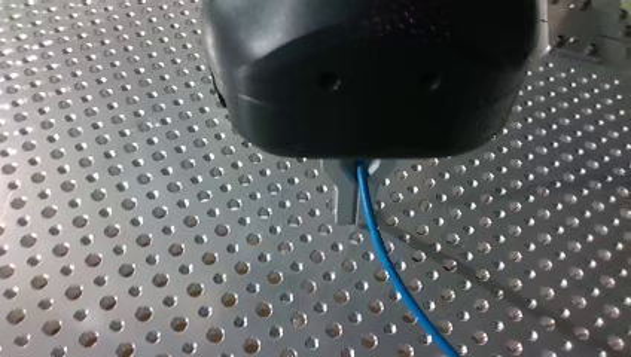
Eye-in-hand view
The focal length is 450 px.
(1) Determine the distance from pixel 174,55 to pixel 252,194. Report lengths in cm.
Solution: 14.5 cm
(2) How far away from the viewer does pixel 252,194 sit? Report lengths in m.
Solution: 0.295 m
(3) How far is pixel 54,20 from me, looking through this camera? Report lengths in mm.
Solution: 368 mm
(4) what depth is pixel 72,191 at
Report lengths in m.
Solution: 0.281 m
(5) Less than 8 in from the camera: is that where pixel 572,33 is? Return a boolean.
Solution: false
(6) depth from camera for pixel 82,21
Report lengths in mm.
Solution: 370 mm
